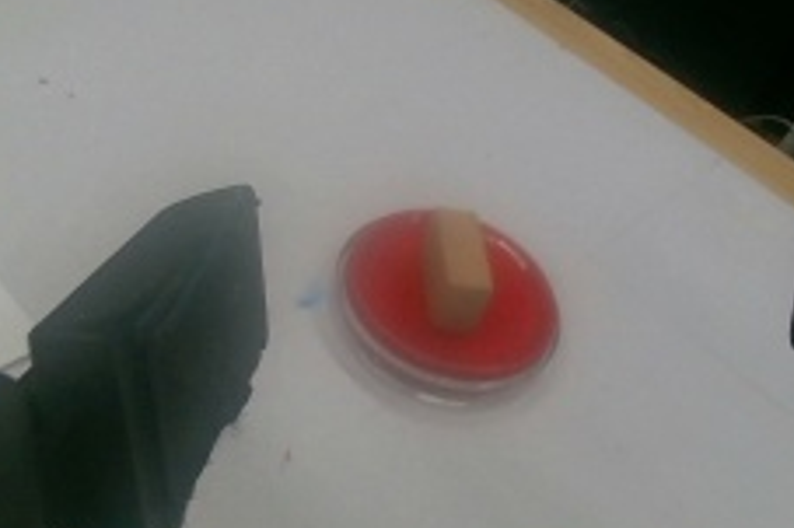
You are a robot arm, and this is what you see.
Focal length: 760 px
Next, the distance between the round red dish at pixel (470,361) and the small tan wooden block at pixel (459,270). A rough figure will do.
1 in

What's the actual width across the small tan wooden block at pixel (459,270)? A rough figure will do.
1 in

the depth at the small tan wooden block at pixel (459,270)? A rough figure will do.
9 in

